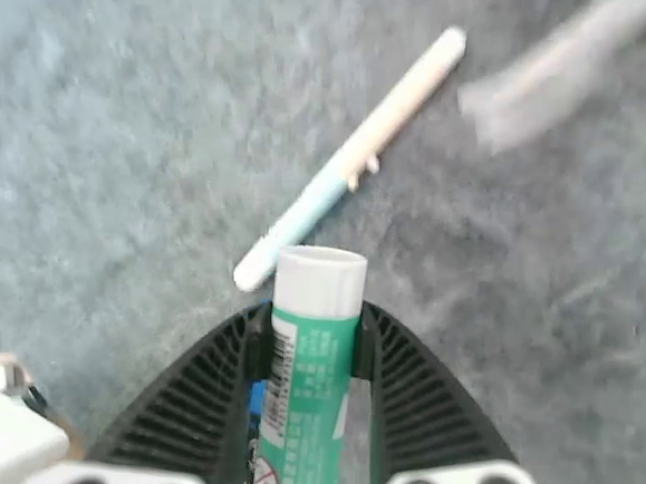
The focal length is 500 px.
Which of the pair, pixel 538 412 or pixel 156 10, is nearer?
pixel 538 412

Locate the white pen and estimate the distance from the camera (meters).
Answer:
[356, 153], 0.223 meters

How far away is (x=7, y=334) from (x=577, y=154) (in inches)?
10.61

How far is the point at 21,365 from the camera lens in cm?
22.8

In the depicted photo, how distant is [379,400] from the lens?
99 mm

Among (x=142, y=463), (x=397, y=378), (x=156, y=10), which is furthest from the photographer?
(x=156, y=10)

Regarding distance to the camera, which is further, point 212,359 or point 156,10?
point 156,10

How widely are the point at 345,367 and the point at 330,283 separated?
2.2 cm

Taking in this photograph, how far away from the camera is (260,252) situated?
0.22 meters

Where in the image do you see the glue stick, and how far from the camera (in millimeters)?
(308, 358), 117 millimeters

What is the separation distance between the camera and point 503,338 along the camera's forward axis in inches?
8.39

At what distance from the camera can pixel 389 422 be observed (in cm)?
9.3

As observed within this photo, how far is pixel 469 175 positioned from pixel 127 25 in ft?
0.60

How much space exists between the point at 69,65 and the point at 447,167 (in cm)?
19.0

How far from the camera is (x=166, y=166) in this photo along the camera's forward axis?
239mm

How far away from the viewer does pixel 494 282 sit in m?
0.22

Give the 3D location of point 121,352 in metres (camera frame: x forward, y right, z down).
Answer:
(0.226, -0.089, 0.049)

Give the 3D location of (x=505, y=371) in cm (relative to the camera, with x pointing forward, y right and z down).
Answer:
(21.1, 7.7, 5.5)

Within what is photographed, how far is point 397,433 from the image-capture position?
3.55 inches
